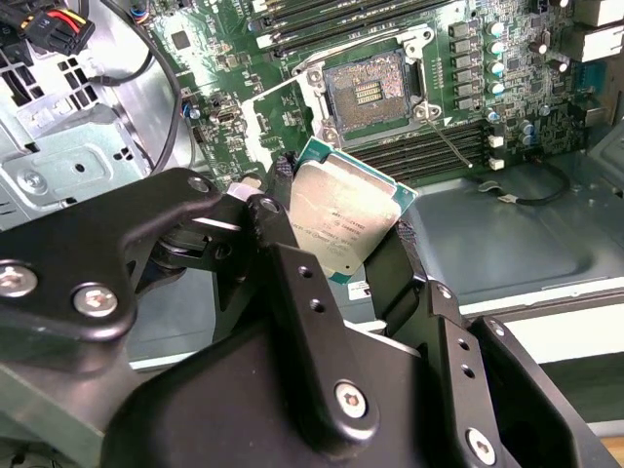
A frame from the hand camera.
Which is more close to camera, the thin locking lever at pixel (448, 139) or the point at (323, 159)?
the point at (323, 159)

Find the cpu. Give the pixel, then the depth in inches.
(343, 217), 5.9 inches

